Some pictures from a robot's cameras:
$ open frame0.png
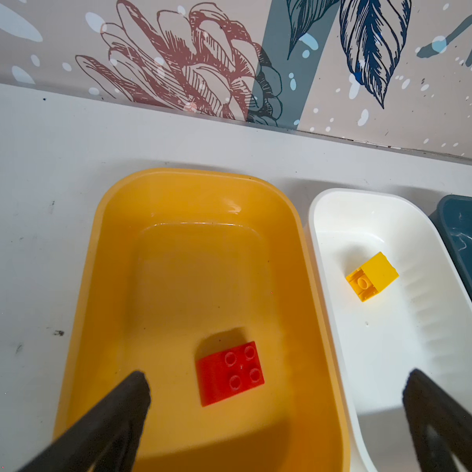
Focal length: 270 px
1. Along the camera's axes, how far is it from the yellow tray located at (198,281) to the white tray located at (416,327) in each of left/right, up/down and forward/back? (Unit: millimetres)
Right by 233 mm, down by 58 mm, forward by 51 mm.
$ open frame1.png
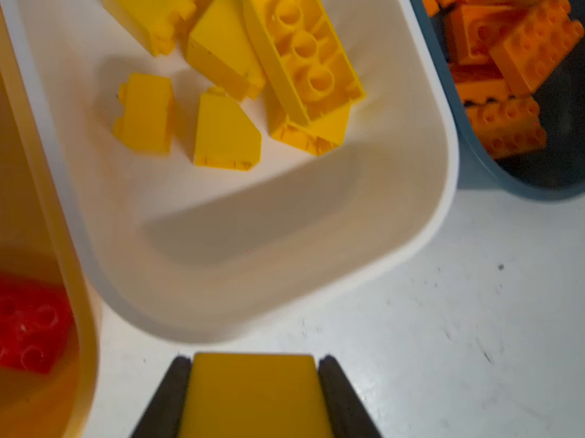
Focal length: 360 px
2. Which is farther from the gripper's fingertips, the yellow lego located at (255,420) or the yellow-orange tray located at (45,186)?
The yellow-orange tray.
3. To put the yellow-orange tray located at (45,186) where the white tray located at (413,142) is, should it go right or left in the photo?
Right.
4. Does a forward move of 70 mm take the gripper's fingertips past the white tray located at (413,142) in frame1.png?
No.
